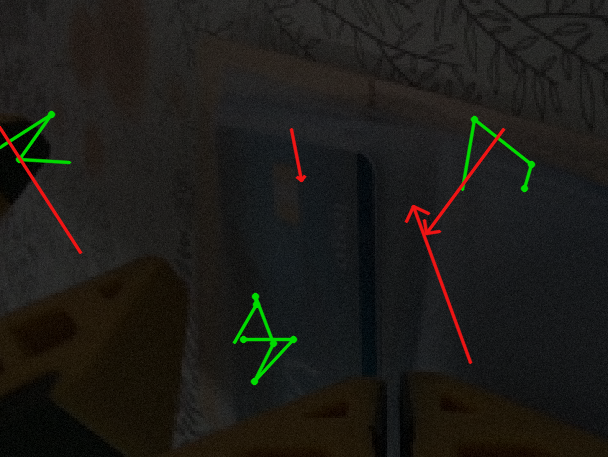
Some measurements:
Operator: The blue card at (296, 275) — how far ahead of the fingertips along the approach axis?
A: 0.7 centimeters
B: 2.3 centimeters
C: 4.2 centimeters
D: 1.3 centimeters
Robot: C
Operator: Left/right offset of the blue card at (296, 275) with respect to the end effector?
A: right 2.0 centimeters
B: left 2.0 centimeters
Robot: B
